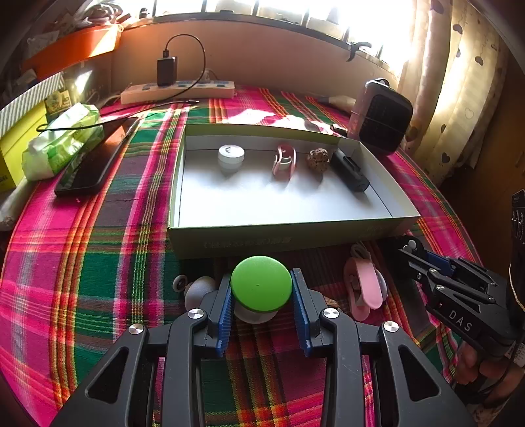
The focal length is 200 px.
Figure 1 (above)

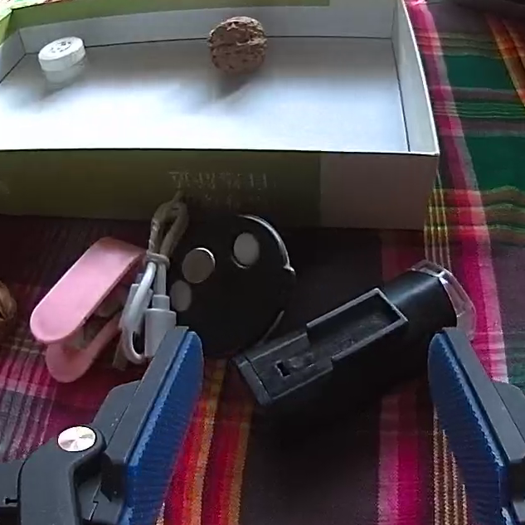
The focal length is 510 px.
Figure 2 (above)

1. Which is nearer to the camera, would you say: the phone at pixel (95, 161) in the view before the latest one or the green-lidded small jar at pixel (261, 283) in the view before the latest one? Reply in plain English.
Of the phone at pixel (95, 161) in the view before the latest one and the green-lidded small jar at pixel (261, 283) in the view before the latest one, the lower depth value goes to the green-lidded small jar.
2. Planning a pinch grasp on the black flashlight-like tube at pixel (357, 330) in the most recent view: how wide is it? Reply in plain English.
A grasp on the black flashlight-like tube at pixel (357, 330) in the most recent view requires a jaw opening of about 1.0 in.
